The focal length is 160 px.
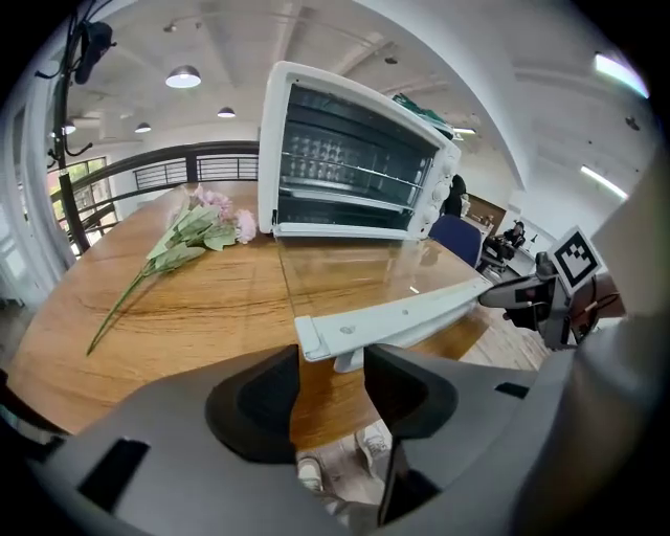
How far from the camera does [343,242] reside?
1.039 ft

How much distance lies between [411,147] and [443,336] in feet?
1.267

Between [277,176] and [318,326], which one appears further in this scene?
[277,176]

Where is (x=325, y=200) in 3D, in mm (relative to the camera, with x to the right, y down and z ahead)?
(-14, -125, 273)

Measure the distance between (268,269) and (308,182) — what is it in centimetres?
32.3

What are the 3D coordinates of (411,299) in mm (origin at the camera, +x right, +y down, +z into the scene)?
(71, 28, 132)

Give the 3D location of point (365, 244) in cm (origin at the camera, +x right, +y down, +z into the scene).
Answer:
(7.1, -5.2, 33.2)

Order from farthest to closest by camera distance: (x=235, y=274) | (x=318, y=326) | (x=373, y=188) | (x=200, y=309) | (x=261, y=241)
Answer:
(x=373, y=188) → (x=261, y=241) → (x=235, y=274) → (x=200, y=309) → (x=318, y=326)

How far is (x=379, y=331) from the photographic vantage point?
0.316 feet

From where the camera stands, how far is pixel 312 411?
0.292ft

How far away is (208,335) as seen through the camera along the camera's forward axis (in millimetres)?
115

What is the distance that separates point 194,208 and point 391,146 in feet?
1.437

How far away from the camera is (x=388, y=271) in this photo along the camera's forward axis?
26.2 centimetres

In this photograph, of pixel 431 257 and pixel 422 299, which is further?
pixel 431 257

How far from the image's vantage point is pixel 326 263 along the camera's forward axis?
0.244 m

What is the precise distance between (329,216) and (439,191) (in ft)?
0.875

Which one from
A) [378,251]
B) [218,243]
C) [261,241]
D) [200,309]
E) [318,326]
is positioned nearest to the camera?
[318,326]

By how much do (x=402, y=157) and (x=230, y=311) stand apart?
0.483 meters

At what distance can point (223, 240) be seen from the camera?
0.731 ft

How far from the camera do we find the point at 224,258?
204 millimetres

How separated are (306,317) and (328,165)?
467mm

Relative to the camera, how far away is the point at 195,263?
0.589 feet

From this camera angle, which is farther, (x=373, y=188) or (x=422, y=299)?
(x=373, y=188)
